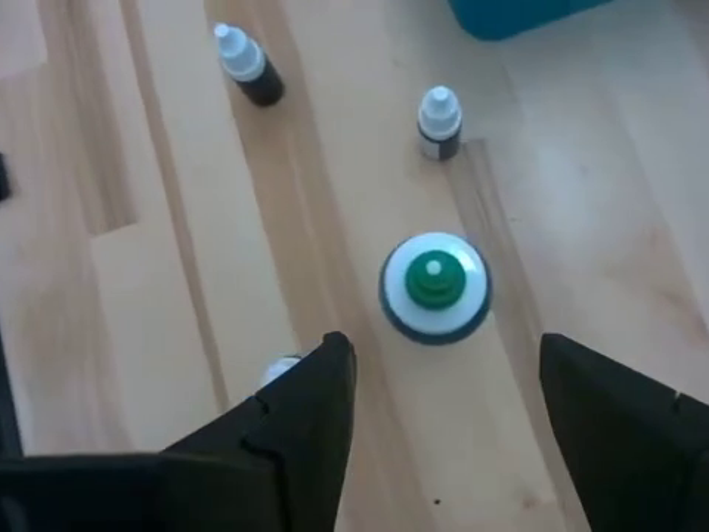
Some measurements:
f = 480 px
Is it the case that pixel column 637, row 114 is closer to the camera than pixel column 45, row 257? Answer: Yes
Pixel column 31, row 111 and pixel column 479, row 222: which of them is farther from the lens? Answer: pixel column 31, row 111
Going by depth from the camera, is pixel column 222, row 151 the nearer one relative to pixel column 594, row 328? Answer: No
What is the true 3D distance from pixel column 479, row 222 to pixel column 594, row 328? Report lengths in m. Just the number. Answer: 0.071
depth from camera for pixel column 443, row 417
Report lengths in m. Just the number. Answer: 0.213
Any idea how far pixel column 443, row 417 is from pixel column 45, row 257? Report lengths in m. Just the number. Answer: 0.214
